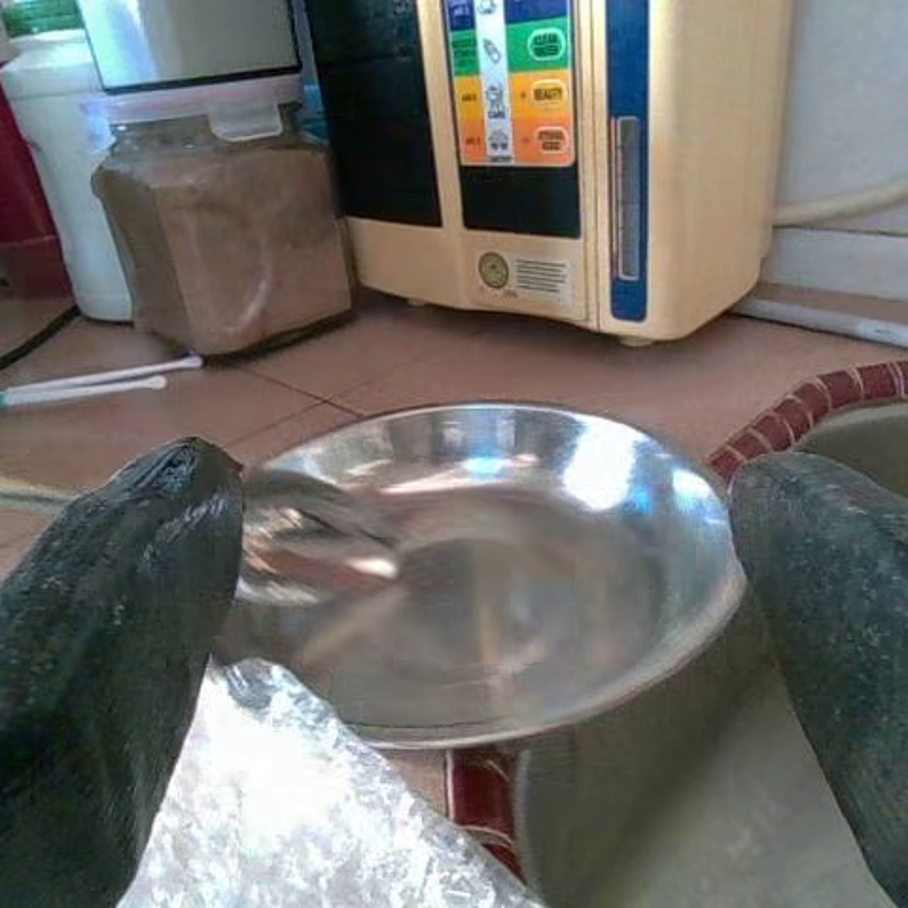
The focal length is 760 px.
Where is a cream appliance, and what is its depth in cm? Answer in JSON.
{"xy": [579, 135], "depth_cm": 32.4}
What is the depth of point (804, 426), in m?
0.322
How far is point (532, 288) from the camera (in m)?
0.374
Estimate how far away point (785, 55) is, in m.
0.362
